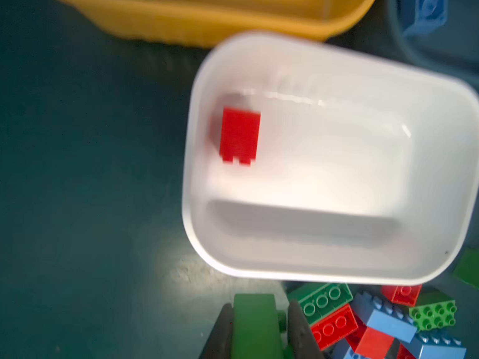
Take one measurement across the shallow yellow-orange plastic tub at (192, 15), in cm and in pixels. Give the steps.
Real span ≈ 19.9 cm
Opposite edges: (85, 16), (362, 16)
Span in the image = 362 - 85 = 277 px
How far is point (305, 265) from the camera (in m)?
0.187
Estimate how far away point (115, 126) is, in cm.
19.3
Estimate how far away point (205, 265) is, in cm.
22.3
